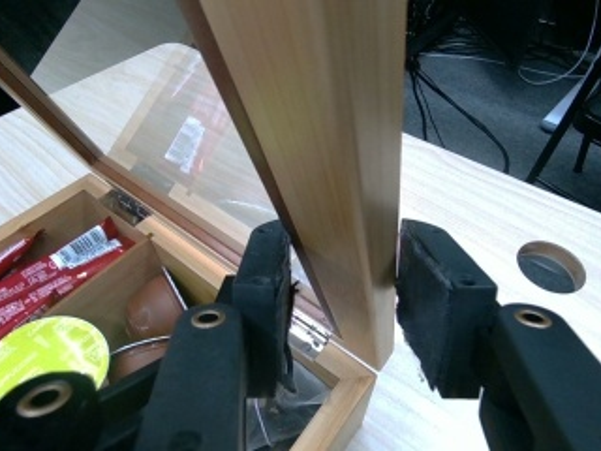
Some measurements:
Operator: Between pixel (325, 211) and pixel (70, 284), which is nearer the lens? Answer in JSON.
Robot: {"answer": "pixel (325, 211)"}
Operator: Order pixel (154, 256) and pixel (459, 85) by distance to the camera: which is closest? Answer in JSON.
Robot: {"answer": "pixel (154, 256)"}
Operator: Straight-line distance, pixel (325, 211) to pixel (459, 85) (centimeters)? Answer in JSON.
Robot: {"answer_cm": 180}
